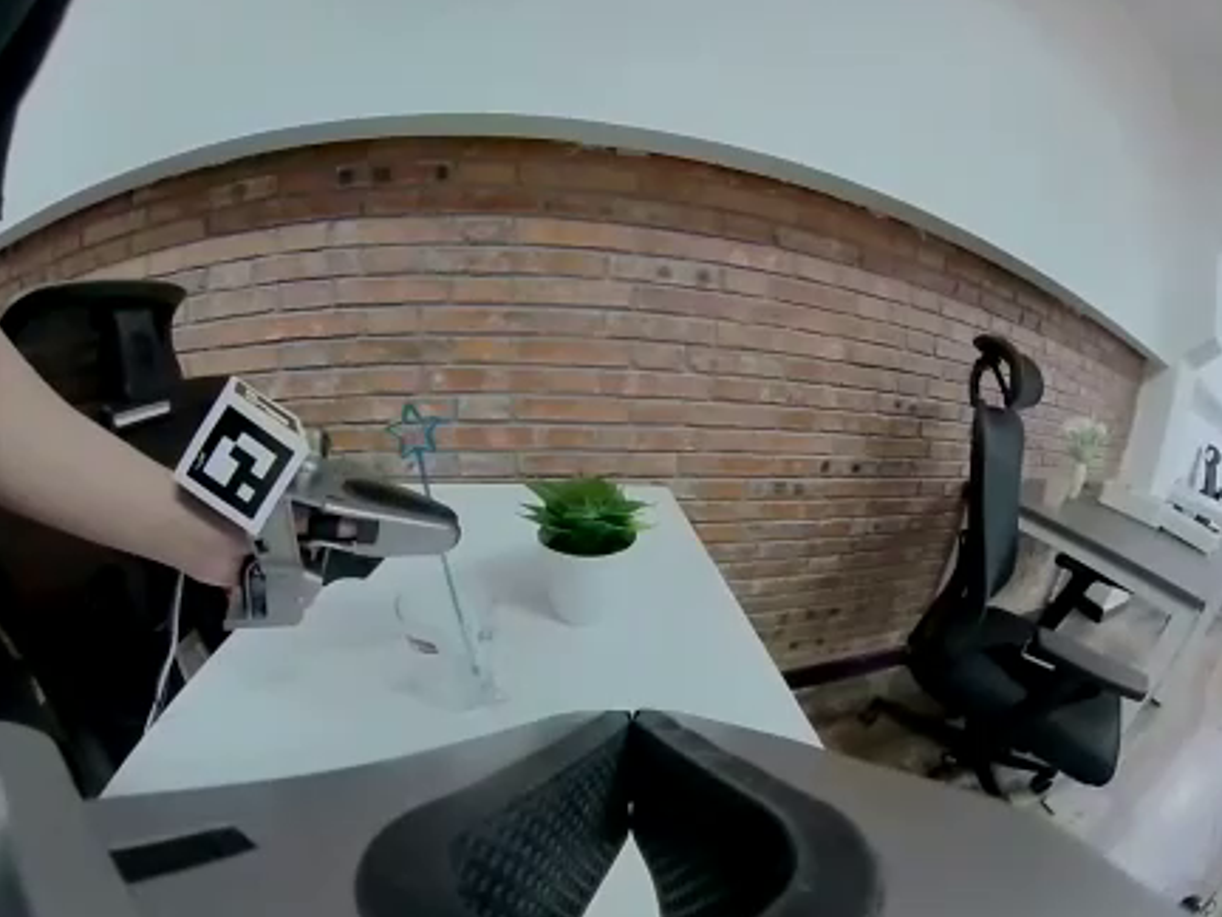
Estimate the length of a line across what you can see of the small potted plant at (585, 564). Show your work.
True size ≈ 16.2 cm
Edges: (585, 479), (585, 624)
Size in the image = 624 − 479 = 145 px
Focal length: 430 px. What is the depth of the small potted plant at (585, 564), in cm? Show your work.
Distance = focal length × true size ÷ size in the image = 430 × 16.2 ÷ 145 = 48.0 cm
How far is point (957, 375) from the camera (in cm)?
106.9
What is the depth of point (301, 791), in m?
0.05
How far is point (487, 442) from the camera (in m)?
0.88
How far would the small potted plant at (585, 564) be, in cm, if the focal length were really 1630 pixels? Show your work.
Distance = focal length × true size ÷ size in the image = 1630 × 16.2 ÷ 145 = 182.1 cm
